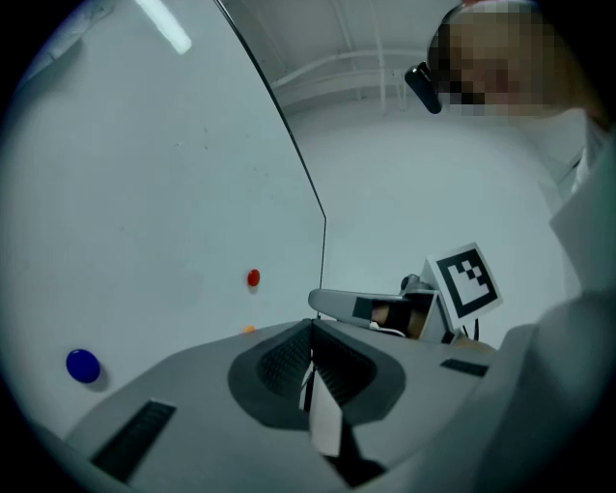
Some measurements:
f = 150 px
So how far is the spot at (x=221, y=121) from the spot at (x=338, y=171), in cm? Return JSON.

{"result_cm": 103.2}

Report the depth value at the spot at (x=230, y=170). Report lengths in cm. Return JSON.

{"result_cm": 18.3}

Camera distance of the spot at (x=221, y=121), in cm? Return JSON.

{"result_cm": 15.0}

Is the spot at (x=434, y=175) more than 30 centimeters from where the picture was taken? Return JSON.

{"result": true}

